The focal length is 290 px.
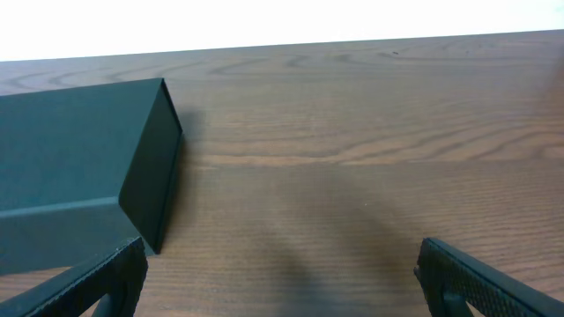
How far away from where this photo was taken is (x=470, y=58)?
486 mm

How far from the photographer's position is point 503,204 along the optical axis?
0.271 metres

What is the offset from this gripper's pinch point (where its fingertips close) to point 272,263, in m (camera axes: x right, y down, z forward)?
(-0.006, 0.056, 0.149)

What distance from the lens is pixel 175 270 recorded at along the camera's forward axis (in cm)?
24.4

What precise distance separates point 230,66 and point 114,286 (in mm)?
487

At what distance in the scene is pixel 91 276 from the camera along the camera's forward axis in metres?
0.070

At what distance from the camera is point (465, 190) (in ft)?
0.939

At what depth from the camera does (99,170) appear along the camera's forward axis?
0.731ft

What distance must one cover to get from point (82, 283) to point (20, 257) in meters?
0.241

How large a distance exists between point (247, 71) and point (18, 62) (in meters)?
0.510

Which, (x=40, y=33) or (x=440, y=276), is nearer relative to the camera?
(x=440, y=276)

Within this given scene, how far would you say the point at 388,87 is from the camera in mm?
435

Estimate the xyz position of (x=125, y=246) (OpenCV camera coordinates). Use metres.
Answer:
(-0.046, 0.027, 0.085)

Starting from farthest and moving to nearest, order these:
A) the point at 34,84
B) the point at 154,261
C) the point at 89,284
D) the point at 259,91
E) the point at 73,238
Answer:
the point at 34,84
the point at 259,91
the point at 154,261
the point at 73,238
the point at 89,284

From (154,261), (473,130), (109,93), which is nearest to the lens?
(154,261)

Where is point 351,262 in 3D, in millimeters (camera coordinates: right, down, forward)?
(60, 89, 240)

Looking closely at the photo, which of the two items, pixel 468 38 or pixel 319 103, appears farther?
pixel 468 38

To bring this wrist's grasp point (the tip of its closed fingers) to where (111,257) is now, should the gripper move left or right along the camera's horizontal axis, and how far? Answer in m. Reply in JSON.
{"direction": "left", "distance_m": 0.047}

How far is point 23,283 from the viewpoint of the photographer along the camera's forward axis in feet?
0.798

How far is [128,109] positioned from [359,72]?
1.168 feet

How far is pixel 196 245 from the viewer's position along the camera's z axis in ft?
0.856

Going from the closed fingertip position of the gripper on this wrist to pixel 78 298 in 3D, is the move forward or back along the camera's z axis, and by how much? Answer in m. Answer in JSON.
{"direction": "back", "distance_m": 0.030}

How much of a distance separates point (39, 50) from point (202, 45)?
0.349m

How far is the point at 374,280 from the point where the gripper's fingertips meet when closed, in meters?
0.166

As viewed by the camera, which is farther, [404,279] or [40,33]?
[40,33]

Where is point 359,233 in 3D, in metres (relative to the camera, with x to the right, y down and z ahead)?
(0.072, 0.070, 0.259)

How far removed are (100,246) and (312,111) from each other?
29.1cm
